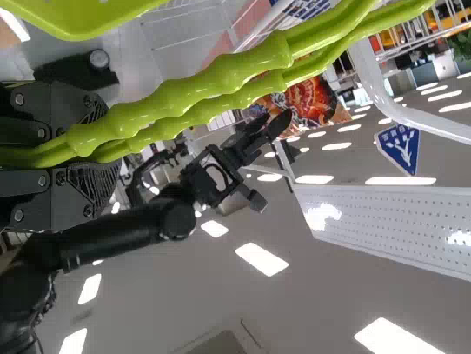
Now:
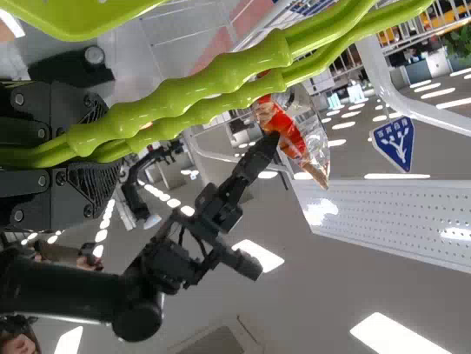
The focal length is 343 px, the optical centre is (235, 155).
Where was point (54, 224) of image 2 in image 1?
on the gripper
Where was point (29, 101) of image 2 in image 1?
on the gripper
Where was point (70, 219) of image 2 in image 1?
on the gripper
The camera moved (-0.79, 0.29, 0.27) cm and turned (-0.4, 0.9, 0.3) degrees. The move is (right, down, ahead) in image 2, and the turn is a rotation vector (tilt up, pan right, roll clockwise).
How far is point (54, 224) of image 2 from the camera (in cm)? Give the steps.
In image 1: it moves with the camera, so can't triangulate
Depth ≈ 15.3 cm
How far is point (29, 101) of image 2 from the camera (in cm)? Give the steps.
In image 1: it moves with the camera, so can't triangulate
Depth ≈ 14.0 cm
